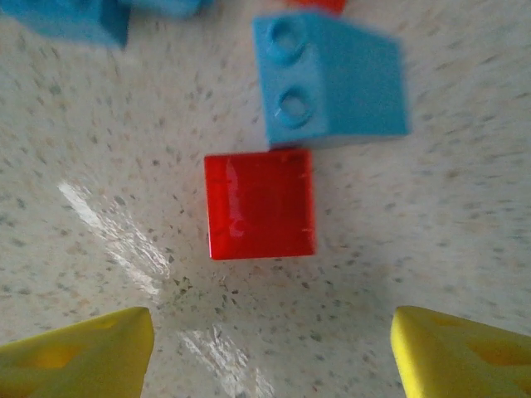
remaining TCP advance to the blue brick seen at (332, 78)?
2.0 cm

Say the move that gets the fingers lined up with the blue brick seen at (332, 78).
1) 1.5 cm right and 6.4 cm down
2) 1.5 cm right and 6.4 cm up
2

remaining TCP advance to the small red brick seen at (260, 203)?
2.0 cm

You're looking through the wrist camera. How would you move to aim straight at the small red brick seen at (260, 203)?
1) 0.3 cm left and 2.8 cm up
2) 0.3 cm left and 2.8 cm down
1

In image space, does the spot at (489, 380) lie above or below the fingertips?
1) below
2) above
1

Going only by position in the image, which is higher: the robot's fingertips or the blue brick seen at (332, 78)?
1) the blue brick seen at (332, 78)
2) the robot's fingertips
1

